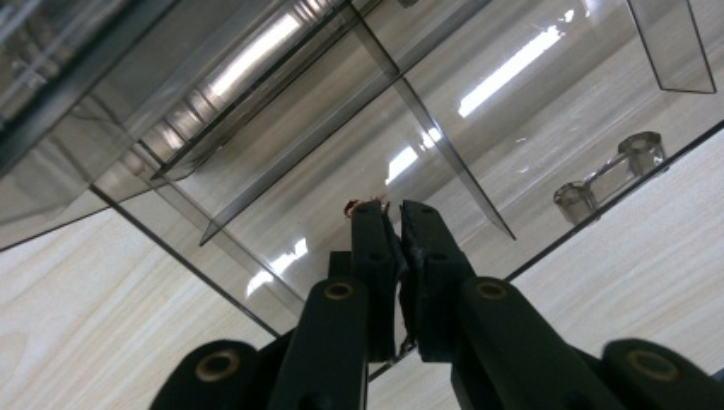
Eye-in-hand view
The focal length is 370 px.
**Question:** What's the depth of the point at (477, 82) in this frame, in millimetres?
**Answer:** around 145 millimetres

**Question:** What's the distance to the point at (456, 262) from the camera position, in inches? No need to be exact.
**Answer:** around 3 inches

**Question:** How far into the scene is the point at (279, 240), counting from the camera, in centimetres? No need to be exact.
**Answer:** around 16 centimetres

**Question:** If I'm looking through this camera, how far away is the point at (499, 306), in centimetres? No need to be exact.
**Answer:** around 7 centimetres

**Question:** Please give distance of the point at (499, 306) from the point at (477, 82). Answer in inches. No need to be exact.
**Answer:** around 4 inches

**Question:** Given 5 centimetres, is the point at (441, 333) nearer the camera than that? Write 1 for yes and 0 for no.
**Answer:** 0

